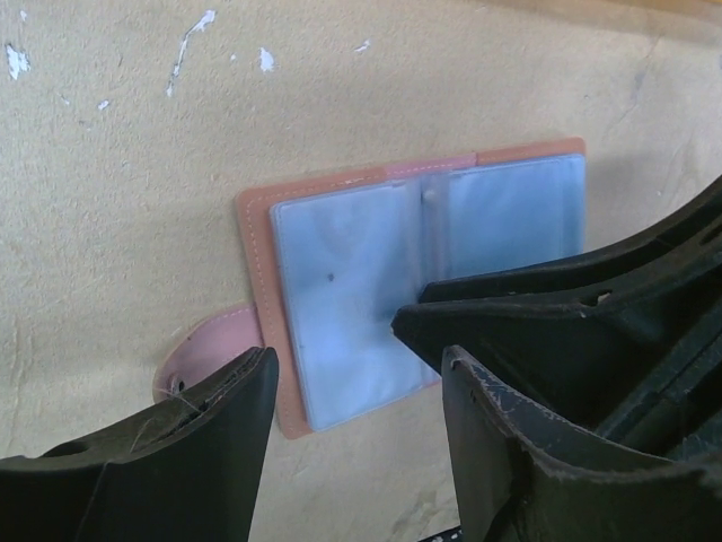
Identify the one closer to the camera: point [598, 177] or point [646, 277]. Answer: Point [646, 277].
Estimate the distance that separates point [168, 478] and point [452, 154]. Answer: Approximately 169 mm.
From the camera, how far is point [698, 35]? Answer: Approximately 247 mm.
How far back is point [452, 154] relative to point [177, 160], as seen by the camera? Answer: Approximately 41 mm.
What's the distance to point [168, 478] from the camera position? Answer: Approximately 72 mm.
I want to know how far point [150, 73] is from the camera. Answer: Approximately 154 mm.
